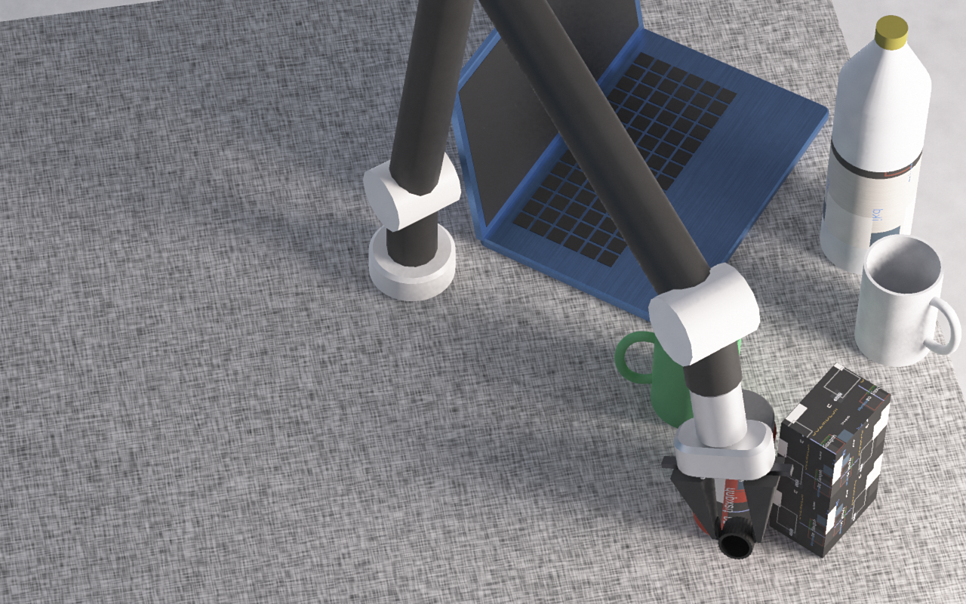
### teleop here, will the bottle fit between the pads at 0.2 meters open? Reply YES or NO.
YES

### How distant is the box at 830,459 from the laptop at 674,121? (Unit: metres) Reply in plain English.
About 0.56 meters.

